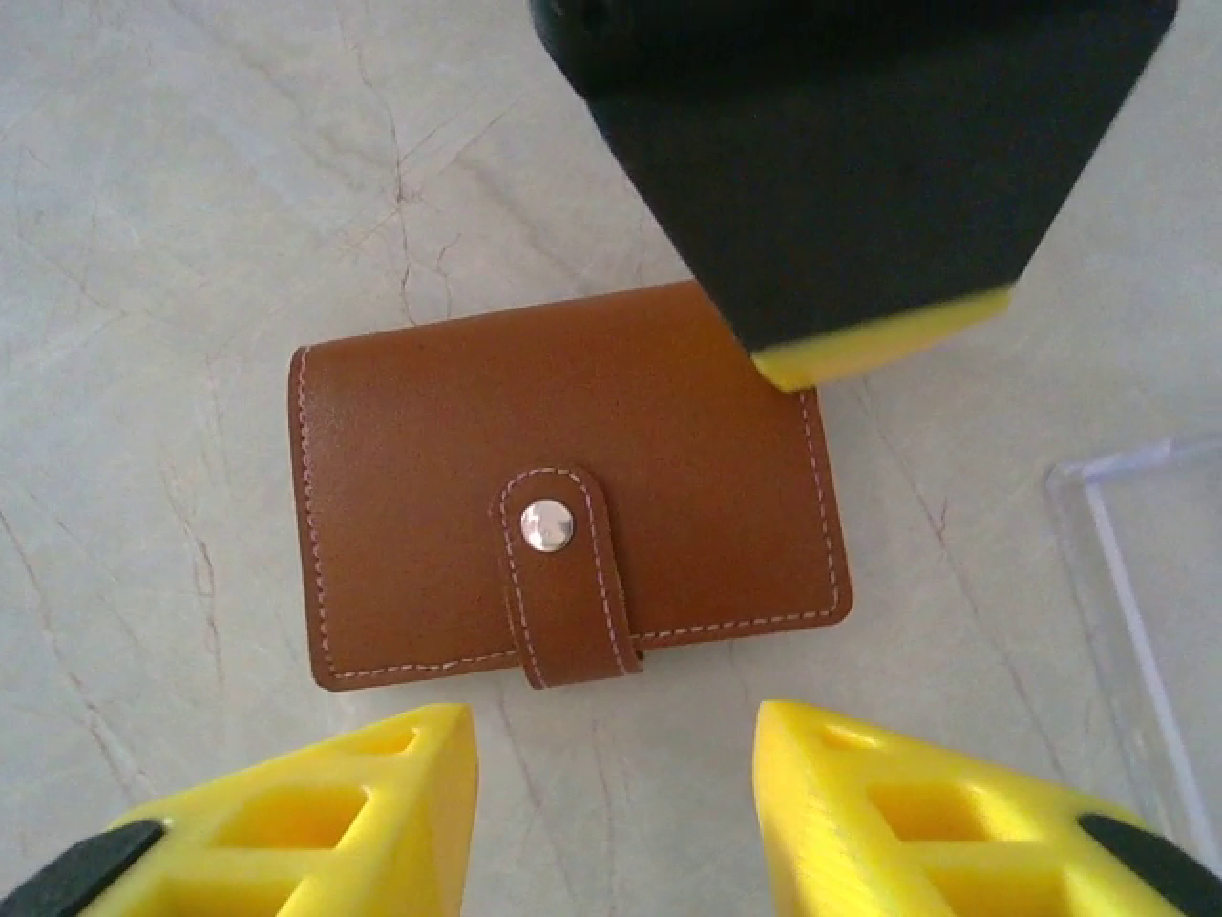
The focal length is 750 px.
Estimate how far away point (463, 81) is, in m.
0.191
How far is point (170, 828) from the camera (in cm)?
6.3
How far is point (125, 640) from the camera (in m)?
0.171
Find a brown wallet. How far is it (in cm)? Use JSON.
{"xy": [562, 488], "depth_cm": 14.2}
